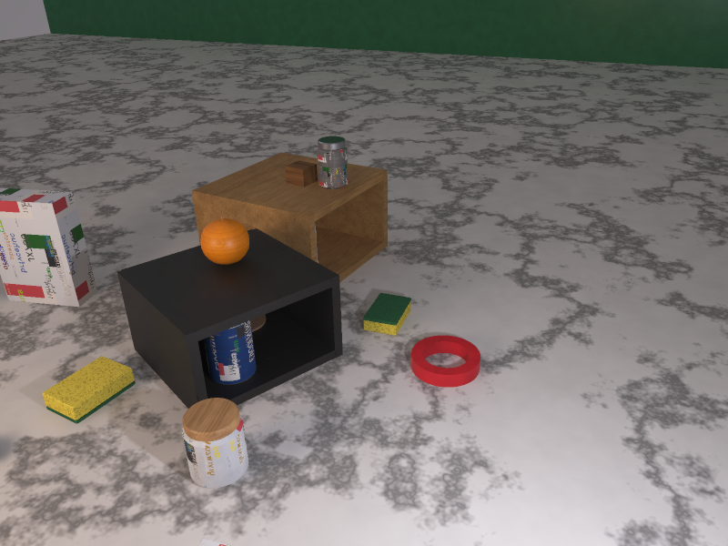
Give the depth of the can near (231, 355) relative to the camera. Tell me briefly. 95 centimeters or so.
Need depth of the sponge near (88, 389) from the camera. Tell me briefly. Approximately 95 centimeters.
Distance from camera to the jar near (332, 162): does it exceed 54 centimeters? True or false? true
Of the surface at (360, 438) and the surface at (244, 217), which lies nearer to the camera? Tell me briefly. Going with the surface at (360, 438).
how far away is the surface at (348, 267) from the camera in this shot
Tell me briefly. 133 centimeters from the camera.
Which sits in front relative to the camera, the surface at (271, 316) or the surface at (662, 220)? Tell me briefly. The surface at (271, 316) is in front.
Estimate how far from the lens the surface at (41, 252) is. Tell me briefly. It's 120 centimeters away.
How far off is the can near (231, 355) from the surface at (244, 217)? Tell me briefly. They're about 37 centimeters apart.
